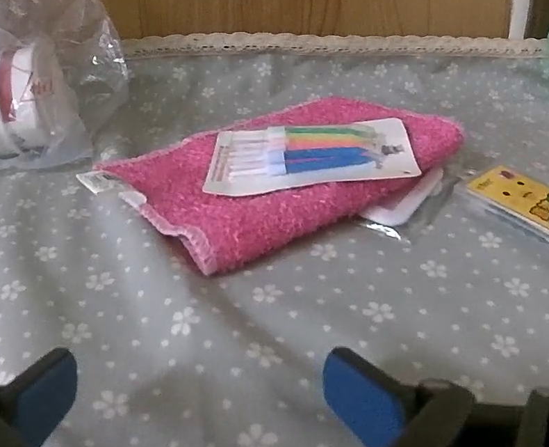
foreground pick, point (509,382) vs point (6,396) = Point (6,396).
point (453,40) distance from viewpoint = 0.445m.
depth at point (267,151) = 0.261m.
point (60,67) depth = 0.323m.
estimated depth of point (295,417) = 0.148m.
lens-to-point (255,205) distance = 0.229m.
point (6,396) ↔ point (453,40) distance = 0.467m.
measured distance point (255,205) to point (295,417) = 0.105m.
